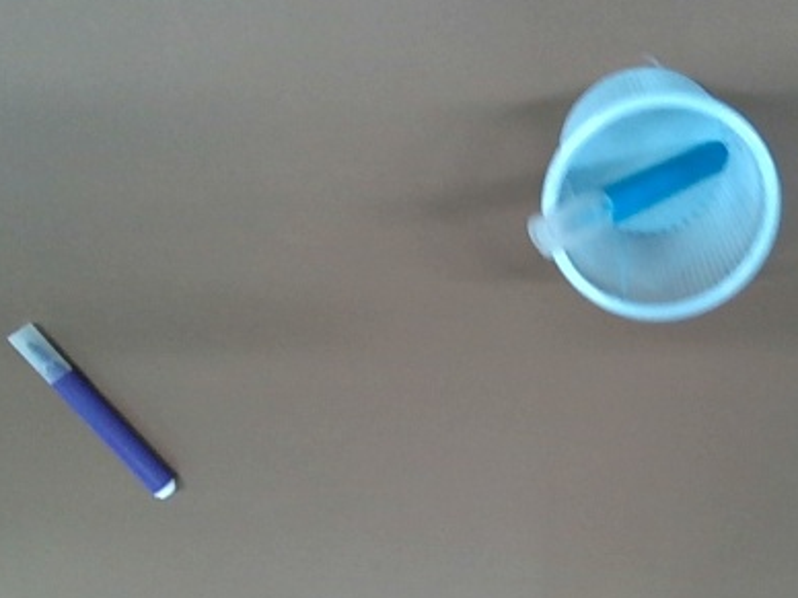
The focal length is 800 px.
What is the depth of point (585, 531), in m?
0.498
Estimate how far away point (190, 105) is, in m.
0.400
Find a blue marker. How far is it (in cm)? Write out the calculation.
Pixel: (33, 346)
Edge pixels: (19, 330), (172, 492)
Size in the image = √((172 − 19)² + (492 − 330)²) = 223 px
True size ≈ 13.1 cm
Distance from the camera = focal length × true size / size in the image = 800 × 13.1 / 223 = 47.0 cm
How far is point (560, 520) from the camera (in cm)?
49.6
